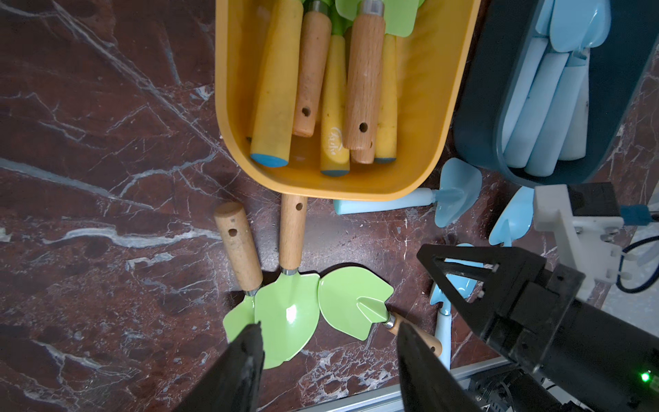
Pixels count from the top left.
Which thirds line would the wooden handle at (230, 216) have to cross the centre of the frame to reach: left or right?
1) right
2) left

1

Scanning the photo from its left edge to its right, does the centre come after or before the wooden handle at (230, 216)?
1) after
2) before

1

